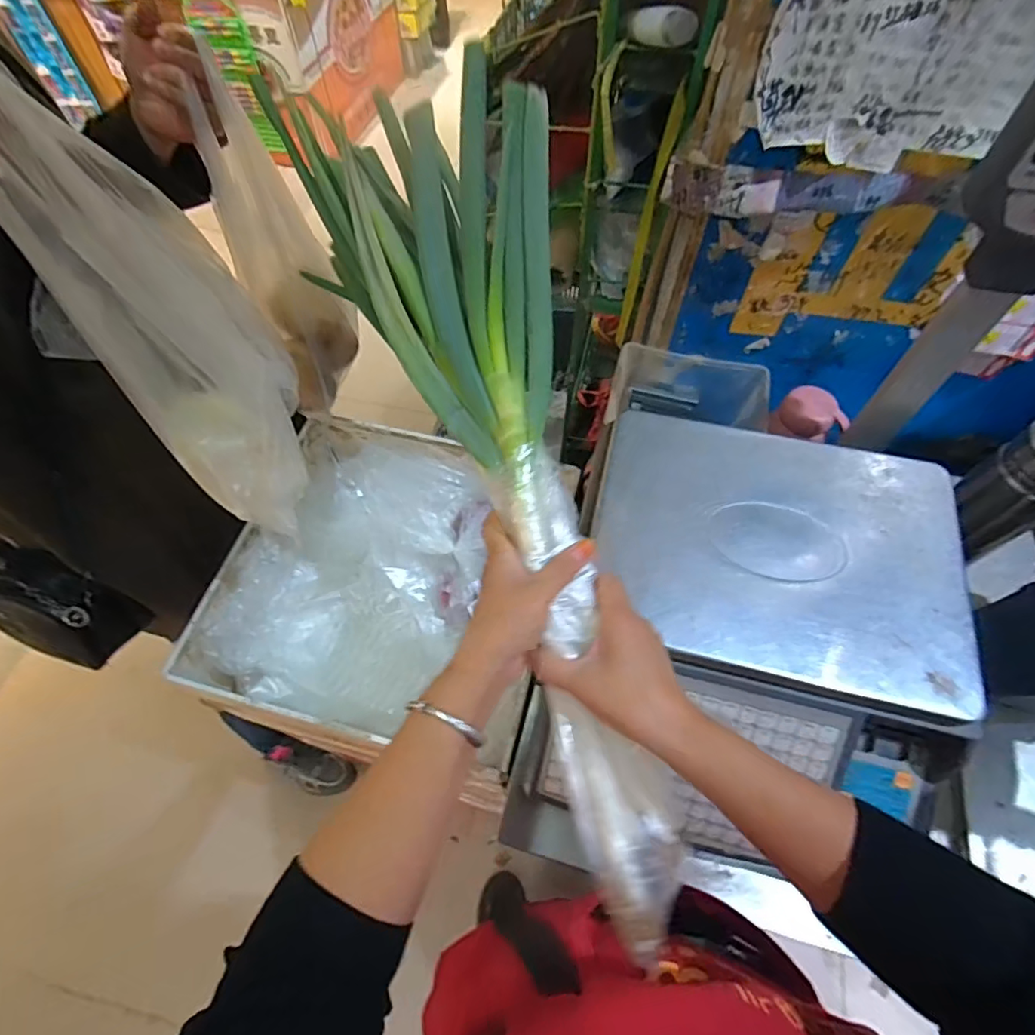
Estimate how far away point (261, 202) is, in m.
0.582
